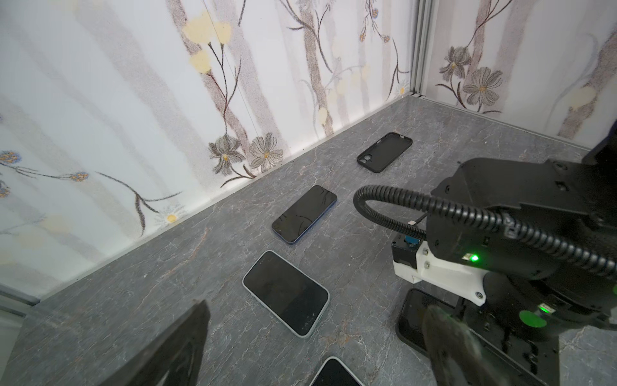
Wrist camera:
Seen from the camera, which is farther off, the empty black case @ <384, 152> or the bare blue-edged phone @ <304, 214>? -> the empty black case
Seen from the camera, which is farther off, the point at <193, 238> or the point at <202, 372>? -> the point at <193, 238>
Seen from the camera, which is farther off, the point at <310, 361> or the point at <229, 282>? -> the point at <229, 282>
What distance separates the point at <252, 141> from the camera, in mm? -> approximately 582 mm
Need depth of the point at <266, 123> from the camera. Measure in mm. -> approximately 583 mm
What distance separates the point at <522, 105> from the camera, in mm? -> approximately 580 mm
How far from the bare blue-edged phone @ <304, 214> is the empty black case @ <384, 152>, in mm? -> approximately 264 mm
What distance is there between the point at <229, 282> and the point at <193, 238>, in mm? -> approximately 158 mm
